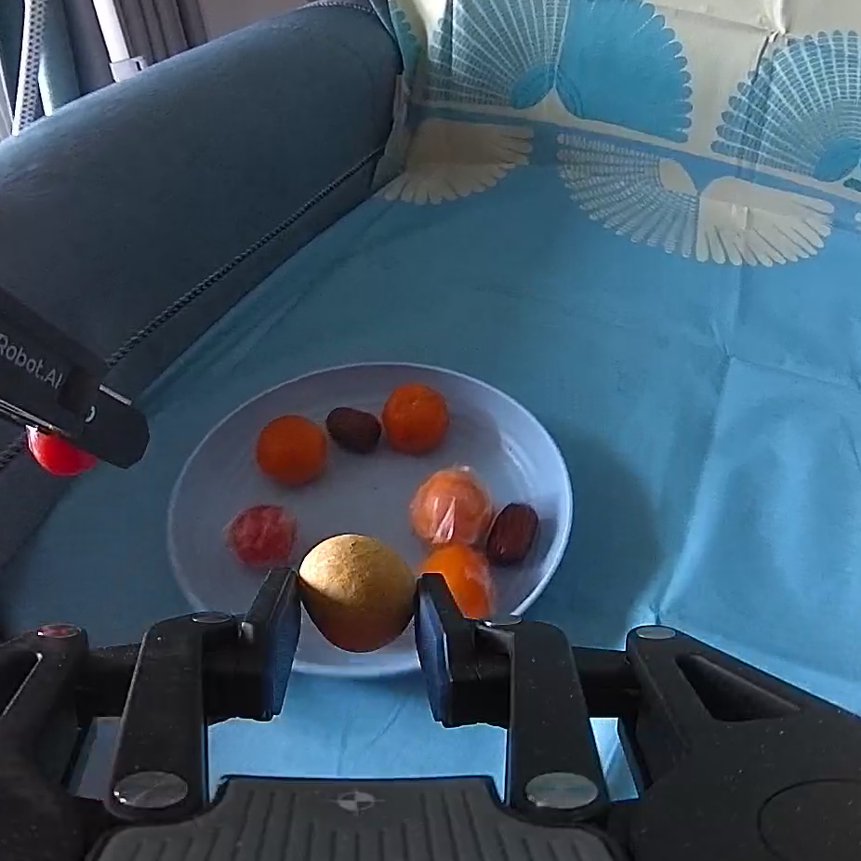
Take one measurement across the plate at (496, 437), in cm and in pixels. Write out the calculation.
True span ≈ 20.1 cm
Opposite edges: (175, 487), (571, 491)
Span in the image = √((571 − 175)² + (491 − 487)²) = 396 px
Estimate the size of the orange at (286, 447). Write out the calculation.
True span ≈ 3.9 cm
Opposite edges: (259, 434), (323, 466)
Span in the image = √((323 − 259)² + (466 − 434)²) = 72 px
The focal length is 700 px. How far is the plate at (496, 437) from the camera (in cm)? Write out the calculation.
Depth = focal length × true span / span in the image = 700 × 20.1 / 396 = 35.5 cm
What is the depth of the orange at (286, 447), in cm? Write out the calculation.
Depth = focal length × true span / span in the image = 700 × 3.9 / 72 = 37.9 cm
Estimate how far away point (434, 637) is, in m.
0.108
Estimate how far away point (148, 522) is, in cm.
36.6
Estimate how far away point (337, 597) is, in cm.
12.7
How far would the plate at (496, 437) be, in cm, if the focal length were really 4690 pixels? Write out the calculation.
Depth = focal length × true span / span in the image = 4690 × 20.1 / 396 = 238.1 cm
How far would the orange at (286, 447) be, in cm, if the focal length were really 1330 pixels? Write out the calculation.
Depth = focal length × true span / span in the image = 1330 × 3.9 / 72 = 72.0 cm
